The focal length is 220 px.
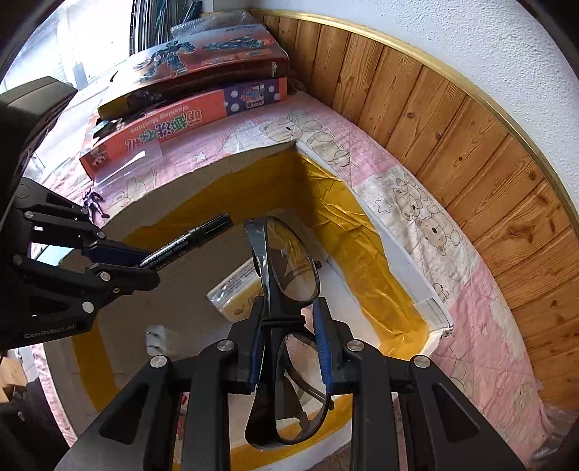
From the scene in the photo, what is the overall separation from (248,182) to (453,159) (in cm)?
35.4

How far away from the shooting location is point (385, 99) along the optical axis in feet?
1.133

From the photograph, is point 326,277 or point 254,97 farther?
point 254,97

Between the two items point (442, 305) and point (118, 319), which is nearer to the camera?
point (442, 305)

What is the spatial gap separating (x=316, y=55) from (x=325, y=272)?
0.521m

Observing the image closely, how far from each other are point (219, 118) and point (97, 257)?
398mm

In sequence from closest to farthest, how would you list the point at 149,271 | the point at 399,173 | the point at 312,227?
the point at 149,271 → the point at 312,227 → the point at 399,173

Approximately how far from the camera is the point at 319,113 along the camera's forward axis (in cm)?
43.7

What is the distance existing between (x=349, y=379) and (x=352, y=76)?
0.529 meters

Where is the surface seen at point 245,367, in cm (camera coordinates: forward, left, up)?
(7.0, 1.6, -4.4)

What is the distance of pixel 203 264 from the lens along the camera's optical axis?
25.7cm

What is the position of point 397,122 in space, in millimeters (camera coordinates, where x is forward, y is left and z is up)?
(355, -216, 245)

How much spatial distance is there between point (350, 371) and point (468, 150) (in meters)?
0.397

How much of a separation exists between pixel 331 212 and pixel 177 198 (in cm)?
14.8

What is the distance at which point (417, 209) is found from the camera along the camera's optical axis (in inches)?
13.36

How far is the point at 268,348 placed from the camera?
0.325 ft

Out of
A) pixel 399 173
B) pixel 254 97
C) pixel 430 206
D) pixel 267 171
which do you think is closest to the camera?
pixel 267 171

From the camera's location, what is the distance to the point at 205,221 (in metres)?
0.226

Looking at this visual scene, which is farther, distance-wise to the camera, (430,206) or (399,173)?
(399,173)

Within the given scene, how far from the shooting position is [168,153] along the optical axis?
13.55 inches

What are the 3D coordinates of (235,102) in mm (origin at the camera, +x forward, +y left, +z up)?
(392, 115, 302)

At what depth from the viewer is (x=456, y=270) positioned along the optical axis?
0.292 meters

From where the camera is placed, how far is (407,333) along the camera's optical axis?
0.182 meters
